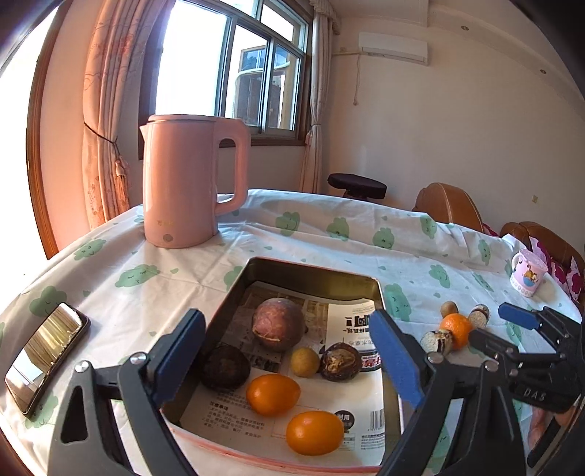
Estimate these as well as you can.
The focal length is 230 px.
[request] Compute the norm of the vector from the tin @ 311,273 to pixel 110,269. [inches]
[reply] 11.6 in
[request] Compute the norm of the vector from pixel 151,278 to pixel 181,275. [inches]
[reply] 1.7 in
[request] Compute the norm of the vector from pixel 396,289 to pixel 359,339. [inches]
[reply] 4.9 in
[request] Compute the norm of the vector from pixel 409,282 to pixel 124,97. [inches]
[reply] 42.6 in
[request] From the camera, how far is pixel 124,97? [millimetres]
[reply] 544 mm
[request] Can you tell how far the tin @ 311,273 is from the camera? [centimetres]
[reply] 25.2 cm
